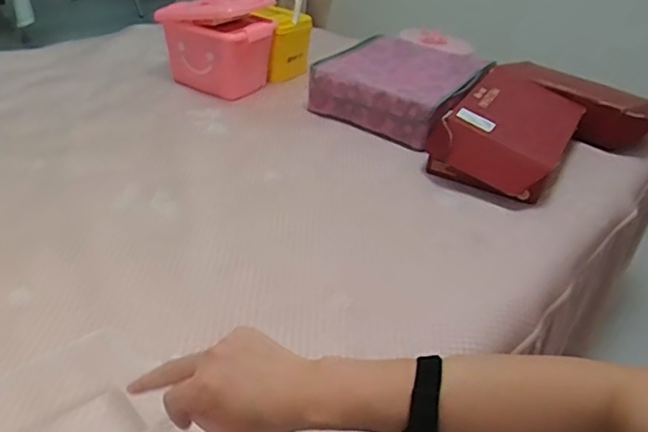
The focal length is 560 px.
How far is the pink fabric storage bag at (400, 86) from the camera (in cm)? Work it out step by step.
Opposite edges: (307, 106), (494, 63)
Actual size ≈ 44.9 cm
Size in the image = √((494 - 307)² + (106 - 63)²) = 192 px
Distance from the camera = focal length × actual size / size in the image = 560 × 44.9 / 192 = 131.0 cm
